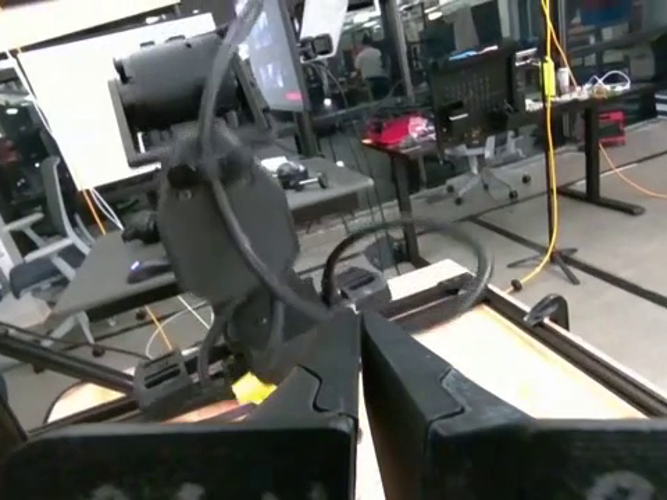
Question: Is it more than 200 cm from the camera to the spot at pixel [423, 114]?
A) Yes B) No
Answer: A

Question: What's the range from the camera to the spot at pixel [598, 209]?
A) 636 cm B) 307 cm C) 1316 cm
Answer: B

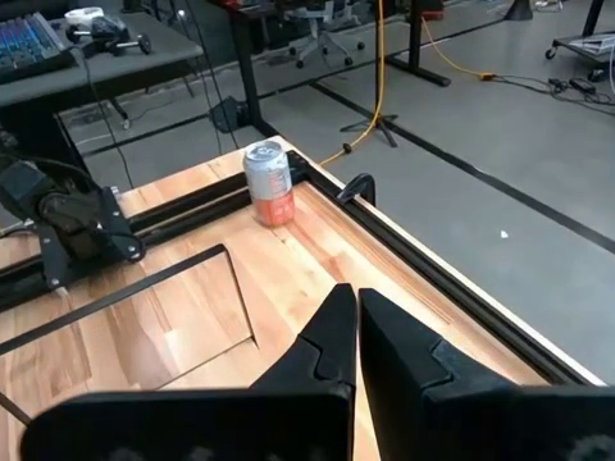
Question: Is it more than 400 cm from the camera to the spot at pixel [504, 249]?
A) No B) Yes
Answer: A

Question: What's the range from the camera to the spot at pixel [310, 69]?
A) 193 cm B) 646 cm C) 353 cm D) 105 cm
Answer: C

